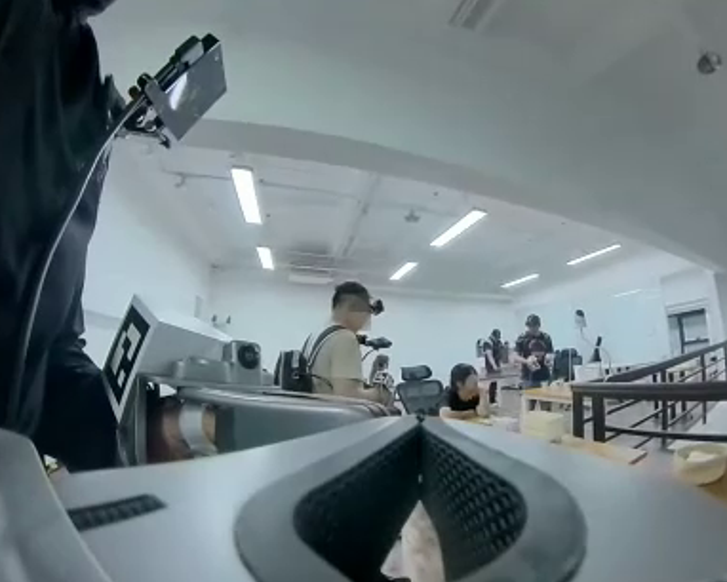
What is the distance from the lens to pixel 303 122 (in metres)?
1.294

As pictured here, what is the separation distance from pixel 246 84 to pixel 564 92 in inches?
97.40

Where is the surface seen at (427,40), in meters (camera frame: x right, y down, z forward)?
(0.371, -1.760, 1.588)

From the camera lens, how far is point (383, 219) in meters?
5.068

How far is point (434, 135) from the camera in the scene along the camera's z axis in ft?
4.671

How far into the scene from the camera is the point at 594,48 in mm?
1458

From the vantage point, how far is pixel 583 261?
5.168m

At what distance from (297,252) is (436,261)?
10.517 ft

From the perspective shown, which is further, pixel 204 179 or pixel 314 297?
pixel 314 297

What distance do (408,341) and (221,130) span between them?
6.132 metres

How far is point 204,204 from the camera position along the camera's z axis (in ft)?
14.128

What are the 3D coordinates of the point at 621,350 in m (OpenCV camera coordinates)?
(5.139, 1.295, 4.328)

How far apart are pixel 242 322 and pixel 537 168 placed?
667.7 centimetres

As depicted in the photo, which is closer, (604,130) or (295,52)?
(295,52)

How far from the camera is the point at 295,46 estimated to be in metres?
1.402

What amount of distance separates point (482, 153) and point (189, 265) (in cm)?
586.0

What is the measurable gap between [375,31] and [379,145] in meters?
1.015

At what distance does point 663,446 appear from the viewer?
152.3 centimetres

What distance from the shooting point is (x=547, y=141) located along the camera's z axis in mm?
1613

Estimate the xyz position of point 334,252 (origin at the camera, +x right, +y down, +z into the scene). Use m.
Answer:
(-0.682, -0.886, 6.599)

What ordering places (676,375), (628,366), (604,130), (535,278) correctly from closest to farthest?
1. (604,130)
2. (676,375)
3. (628,366)
4. (535,278)

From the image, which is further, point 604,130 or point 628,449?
point 604,130

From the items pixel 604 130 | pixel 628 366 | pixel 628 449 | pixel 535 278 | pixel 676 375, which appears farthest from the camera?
pixel 535 278
